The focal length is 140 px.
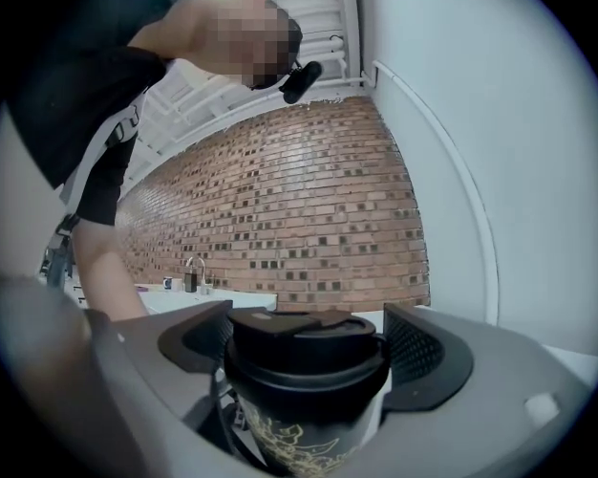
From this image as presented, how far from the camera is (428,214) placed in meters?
0.581

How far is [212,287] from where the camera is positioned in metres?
0.857

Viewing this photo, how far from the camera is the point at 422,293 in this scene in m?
0.588

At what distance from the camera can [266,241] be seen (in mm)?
865

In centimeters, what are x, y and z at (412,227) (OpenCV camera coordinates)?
(61.8, -6.1, 66.4)

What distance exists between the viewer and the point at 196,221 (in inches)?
42.20

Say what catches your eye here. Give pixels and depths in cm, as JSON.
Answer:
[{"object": "brick wall", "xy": [281, 204], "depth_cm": 88.9}]

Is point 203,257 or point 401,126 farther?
point 203,257

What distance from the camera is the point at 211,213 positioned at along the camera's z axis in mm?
1036

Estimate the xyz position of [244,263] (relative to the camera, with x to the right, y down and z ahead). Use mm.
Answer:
(-346, 155, 878)

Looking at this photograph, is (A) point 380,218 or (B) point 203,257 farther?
(B) point 203,257

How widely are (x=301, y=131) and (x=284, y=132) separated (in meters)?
0.151

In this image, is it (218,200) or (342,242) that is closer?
(342,242)

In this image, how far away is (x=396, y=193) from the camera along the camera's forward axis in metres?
0.718

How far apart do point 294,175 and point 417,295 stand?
1016 millimetres

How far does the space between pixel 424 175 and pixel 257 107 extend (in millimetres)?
1596

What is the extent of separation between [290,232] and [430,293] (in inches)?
33.29

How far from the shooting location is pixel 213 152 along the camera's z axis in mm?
1219
